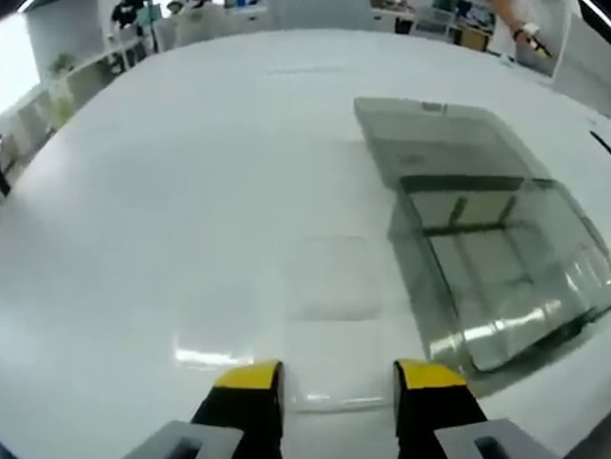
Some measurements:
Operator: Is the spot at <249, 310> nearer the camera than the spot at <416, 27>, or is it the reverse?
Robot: the spot at <249, 310>
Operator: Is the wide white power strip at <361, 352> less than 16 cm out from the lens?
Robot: wide white power strip not found
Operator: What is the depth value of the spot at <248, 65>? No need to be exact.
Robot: 49 cm
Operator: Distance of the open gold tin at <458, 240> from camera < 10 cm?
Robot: not in the image
